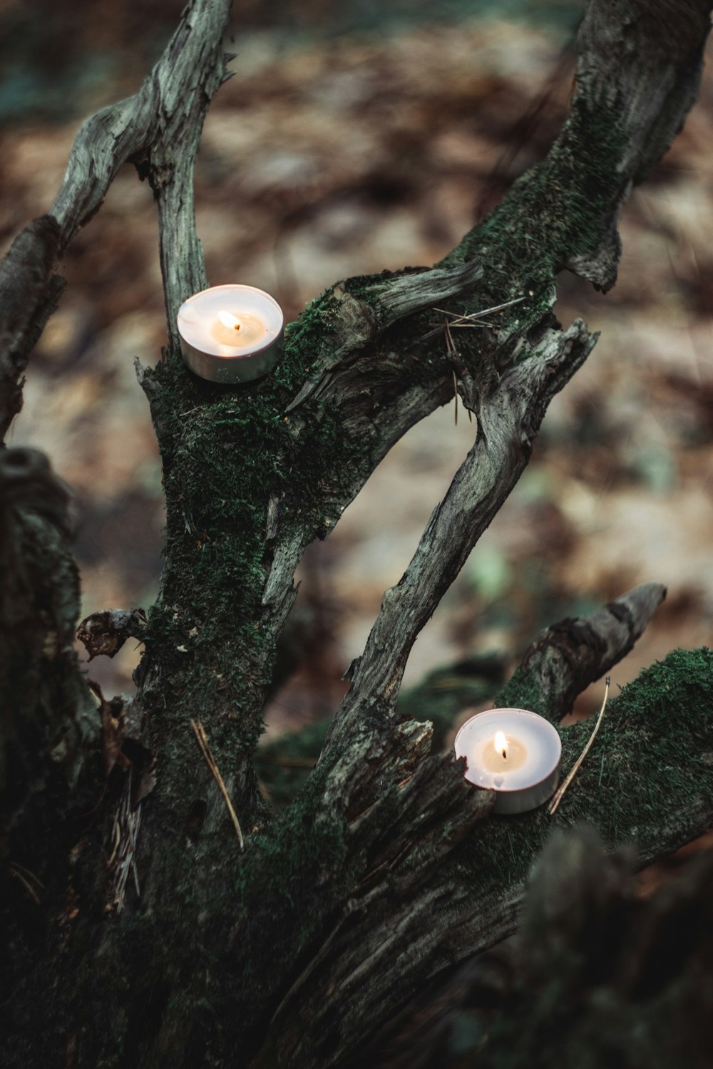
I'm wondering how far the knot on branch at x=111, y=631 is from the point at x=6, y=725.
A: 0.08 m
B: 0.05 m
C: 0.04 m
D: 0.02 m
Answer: A
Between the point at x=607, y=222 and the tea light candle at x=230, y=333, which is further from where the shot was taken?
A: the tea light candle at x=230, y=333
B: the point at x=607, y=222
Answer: B
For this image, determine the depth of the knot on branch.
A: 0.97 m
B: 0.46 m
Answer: B
